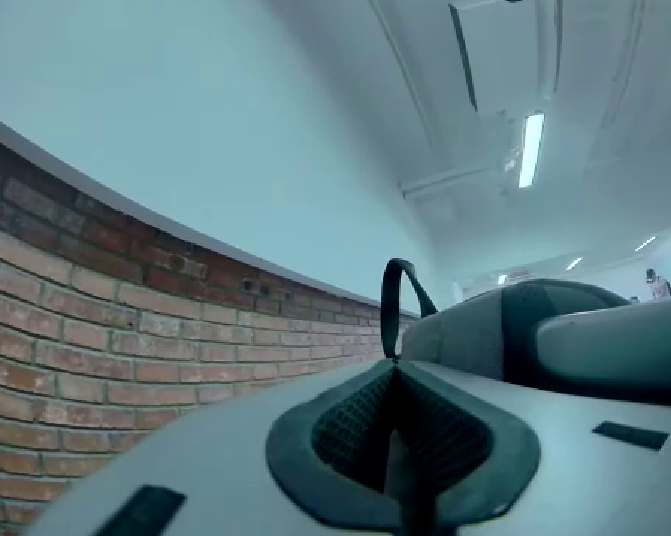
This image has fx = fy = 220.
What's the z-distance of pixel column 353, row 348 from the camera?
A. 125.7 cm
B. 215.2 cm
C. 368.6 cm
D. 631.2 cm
A.
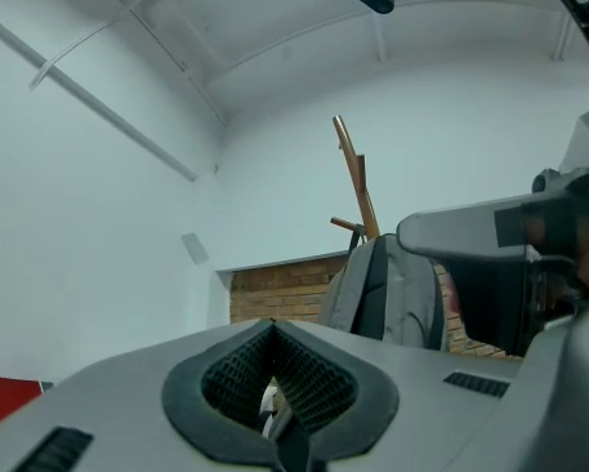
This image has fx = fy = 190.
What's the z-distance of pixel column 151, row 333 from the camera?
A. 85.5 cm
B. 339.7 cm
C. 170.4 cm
A.
